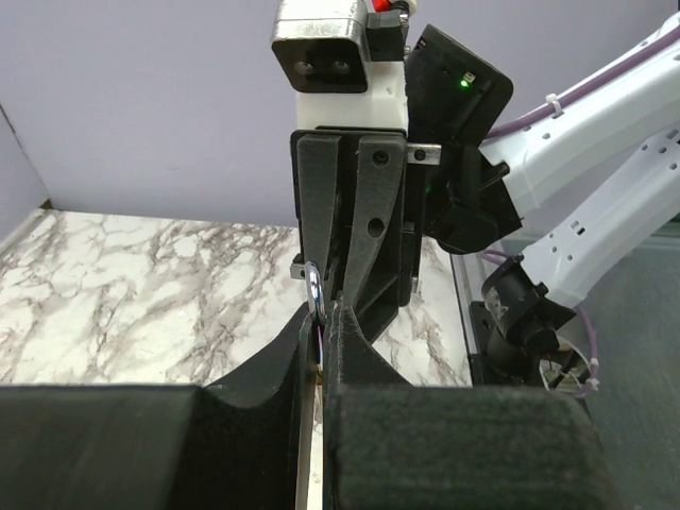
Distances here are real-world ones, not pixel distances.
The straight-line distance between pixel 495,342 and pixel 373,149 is 38cm.
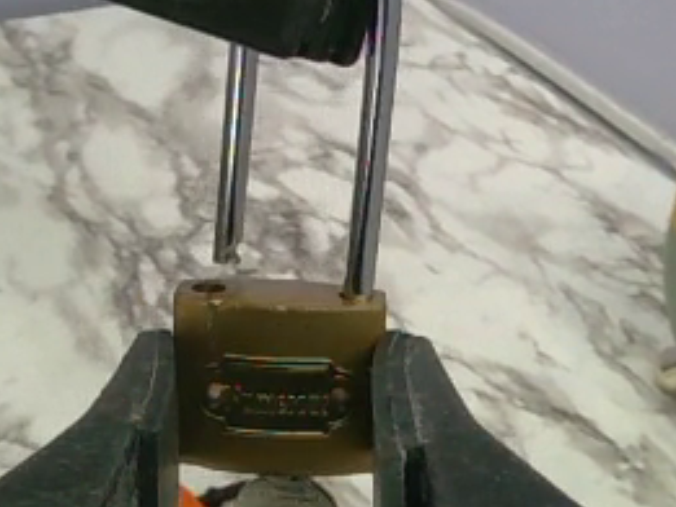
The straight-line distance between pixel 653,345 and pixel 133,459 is 52cm.
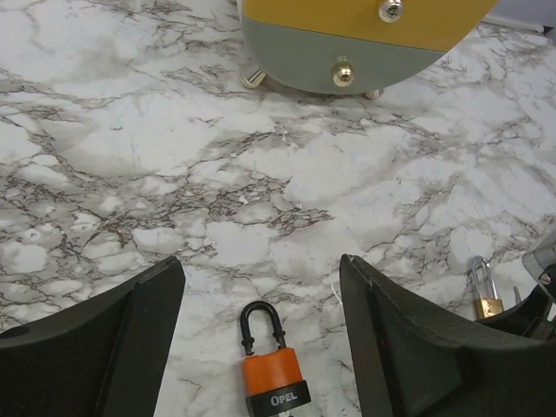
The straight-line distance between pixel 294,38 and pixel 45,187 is 24cm.
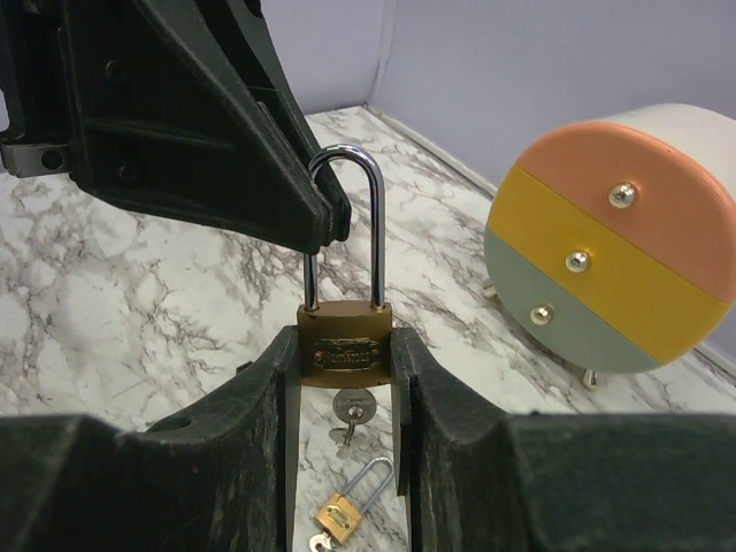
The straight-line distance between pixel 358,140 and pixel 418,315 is 40cm.
